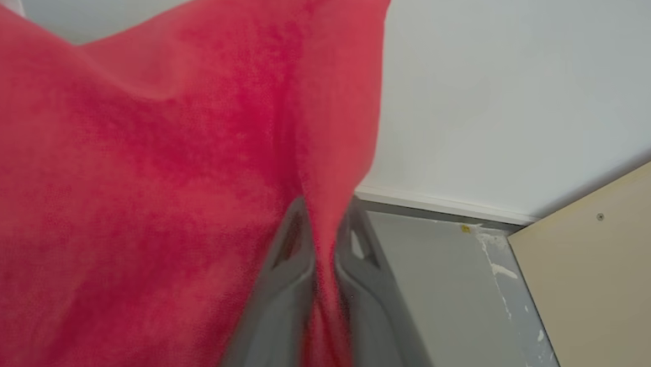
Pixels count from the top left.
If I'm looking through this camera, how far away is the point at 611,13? 16.7 inches
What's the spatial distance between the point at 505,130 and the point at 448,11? 8.7 inches
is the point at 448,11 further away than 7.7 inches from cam Yes
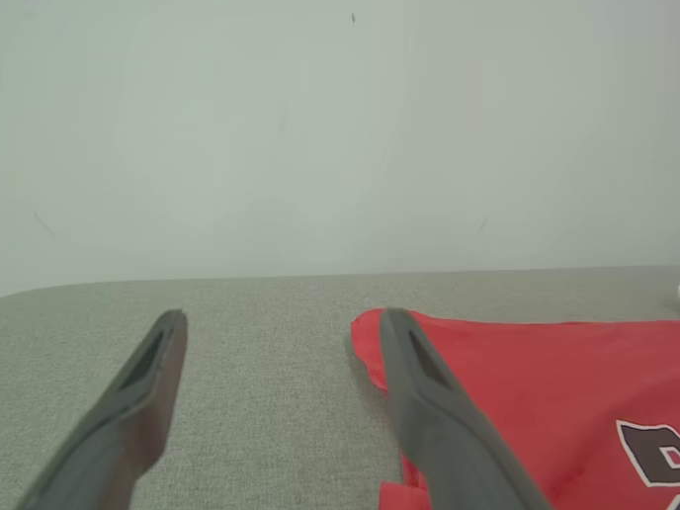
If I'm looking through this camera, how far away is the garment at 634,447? 10.8 inches
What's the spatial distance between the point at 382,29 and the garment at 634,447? 19.6 inches
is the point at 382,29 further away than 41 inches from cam No
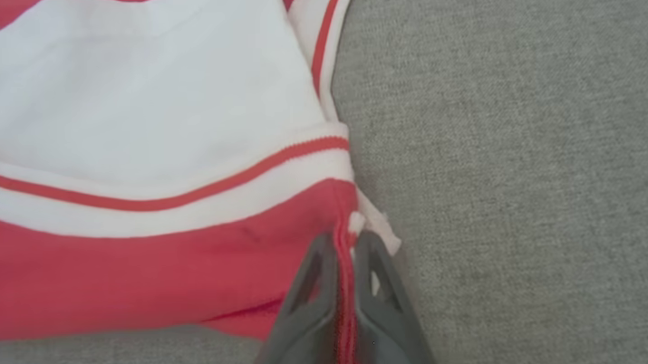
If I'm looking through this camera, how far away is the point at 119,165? 5.9 inches
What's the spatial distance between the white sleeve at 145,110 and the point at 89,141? 0.9 inches
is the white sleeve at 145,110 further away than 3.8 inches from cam Yes
